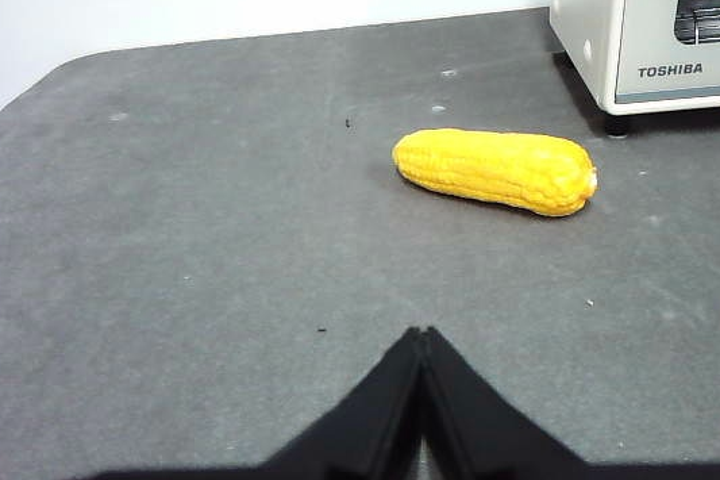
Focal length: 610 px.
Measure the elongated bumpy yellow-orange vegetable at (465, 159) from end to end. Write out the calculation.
Physical size ~ 13.1 cm
Edge pixels: (395, 145), (595, 185)
Apparent size = sqrt((595 - 395)**2 + (185 - 145)**2) = 204 px
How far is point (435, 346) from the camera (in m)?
0.12
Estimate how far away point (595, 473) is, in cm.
5.6
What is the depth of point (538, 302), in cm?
30.5
